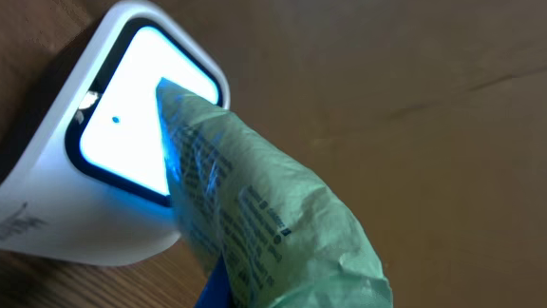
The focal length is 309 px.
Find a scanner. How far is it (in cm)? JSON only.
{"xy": [42, 205], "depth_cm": 12.5}
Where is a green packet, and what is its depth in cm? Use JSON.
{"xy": [269, 235], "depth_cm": 7.2}
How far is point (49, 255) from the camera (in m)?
0.15
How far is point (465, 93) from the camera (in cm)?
22.1
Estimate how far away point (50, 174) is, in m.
0.12
